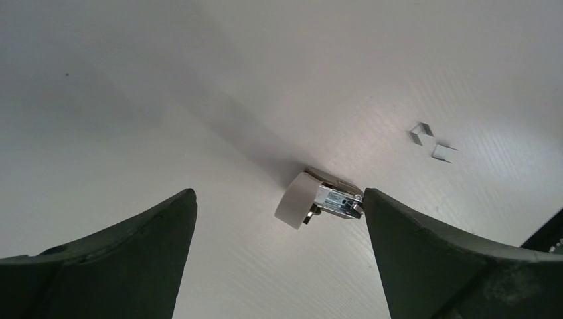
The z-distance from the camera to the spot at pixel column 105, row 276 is 7.3 cm.
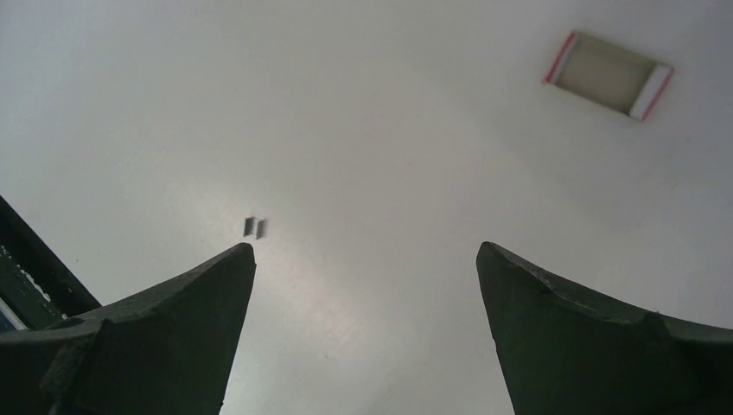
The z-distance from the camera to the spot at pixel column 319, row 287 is 31.3 cm.
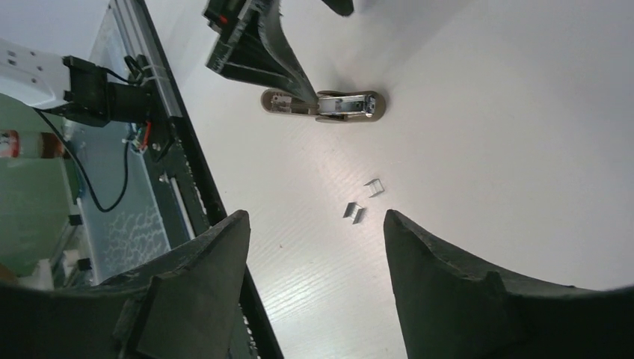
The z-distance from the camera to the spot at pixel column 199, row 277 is 8.5 cm.
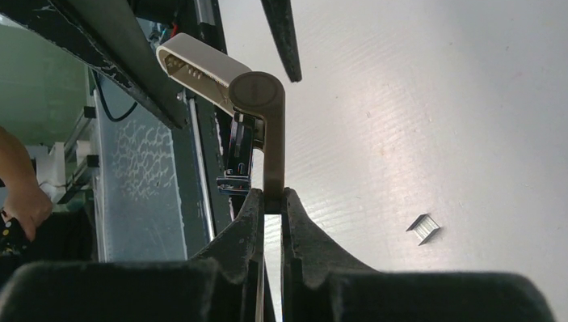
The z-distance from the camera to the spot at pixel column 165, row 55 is 17.9 cm.
